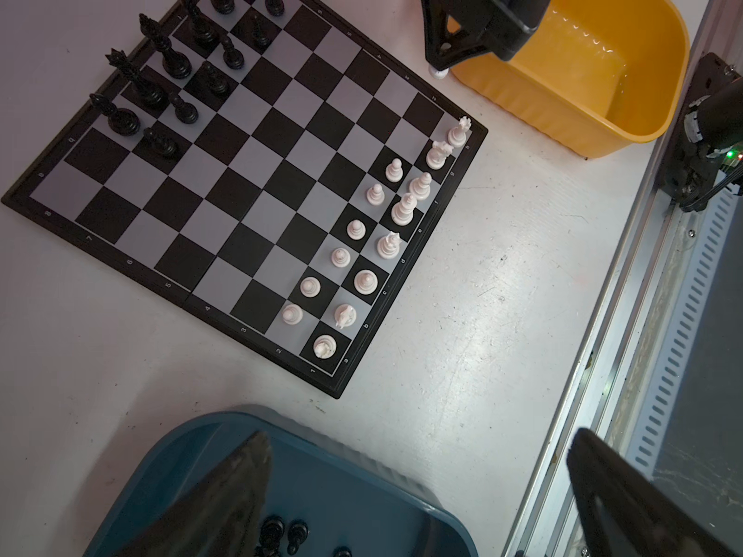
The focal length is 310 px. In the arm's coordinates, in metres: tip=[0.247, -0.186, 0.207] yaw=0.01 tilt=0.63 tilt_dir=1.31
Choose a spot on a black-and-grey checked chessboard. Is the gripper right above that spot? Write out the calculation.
Black-and-grey checked chessboard: pixel (218, 225)
Where the gripper would land: (372, 363)
Error right in the image ≈ -0.129 m
Error up in the image ≈ 0.110 m
Image right, in the arm's axes = (cos(yaw), sin(yaw)) = (cos(0.01), sin(0.01)) = (1.000, 0.010)
Image up, in the arm's axes = (-sin(yaw), cos(yaw)) = (-0.010, 1.000)
Move = error right * image right + error up * image up = -0.129 * (1.000, 0.010) + 0.110 * (-0.010, 1.000) = (-0.130, 0.109) m
Target = tip + move = (0.247, -0.186) + (-0.130, 0.109) = (0.117, -0.077) m
Distance to move = sqrt((-0.130)^2 + 0.109^2) = 0.170 m
Lined up (within 0.02 m)? 0.170 >= 0.02, so no
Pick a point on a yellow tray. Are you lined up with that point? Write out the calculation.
Yellow tray: pixel (590, 82)
Where the gripper would land: (372, 363)
Error right in the image ≈ 0.250 m
Error up in the image ≈ 0.295 m
Image right, in the arm's axes = (cos(yaw), sin(yaw)) = (cos(0.01), sin(0.01)) = (1.000, 0.010)
Image up, in the arm's axes = (-sin(yaw), cos(yaw)) = (-0.010, 1.000)
Move = error right * image right + error up * image up = 0.250 * (1.000, 0.010) + 0.295 * (-0.010, 1.000) = (0.247, 0.297) m
Target = tip + move = (0.247, -0.186) + (0.247, 0.297) = (0.494, 0.111) m
Distance to move = sqrt(0.247^2 + 0.297^2) = 0.386 m
Lined up (within 0.02 m)? 0.386 >= 0.02, so no
